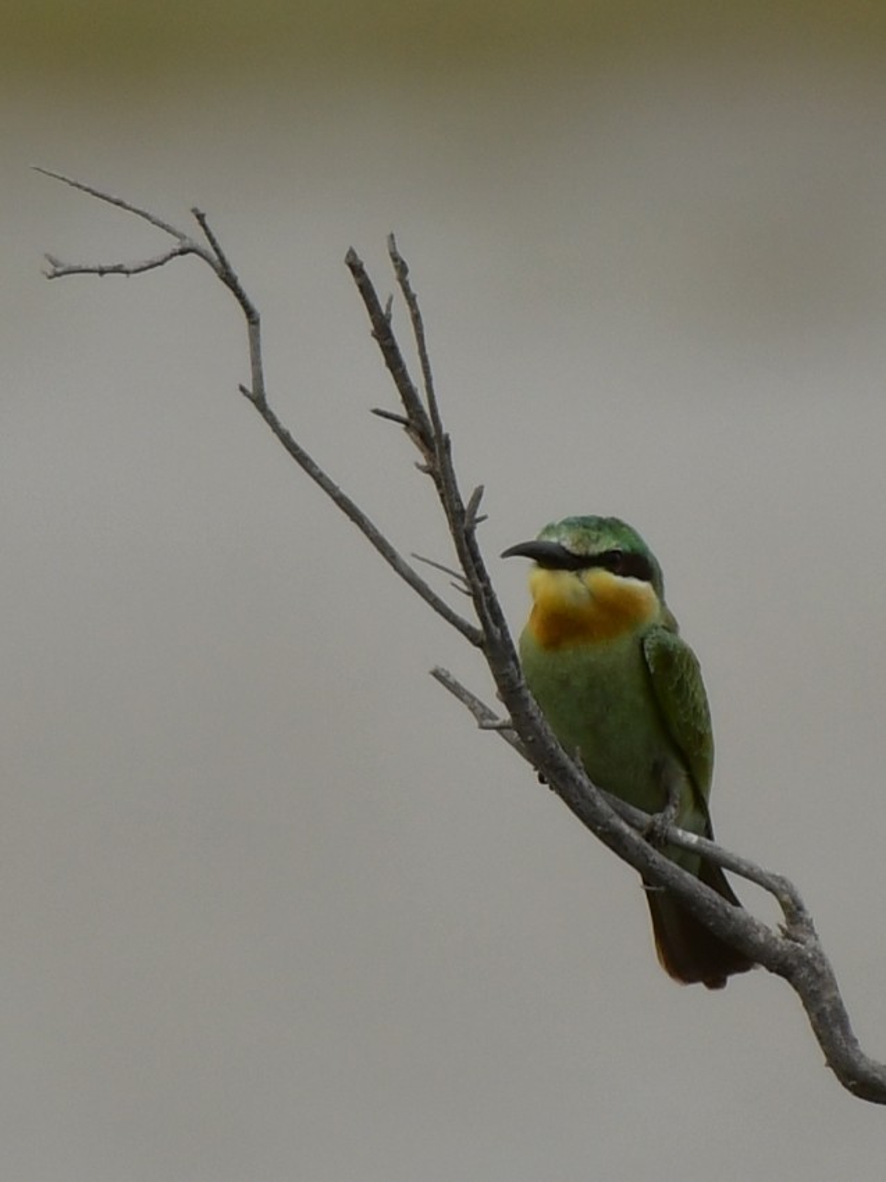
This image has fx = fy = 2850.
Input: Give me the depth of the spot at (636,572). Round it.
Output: 115 cm.
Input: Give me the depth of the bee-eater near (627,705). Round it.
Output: 116 cm.
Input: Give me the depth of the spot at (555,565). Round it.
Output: 114 cm.
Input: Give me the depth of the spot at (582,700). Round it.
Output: 116 cm.
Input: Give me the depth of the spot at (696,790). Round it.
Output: 119 cm.
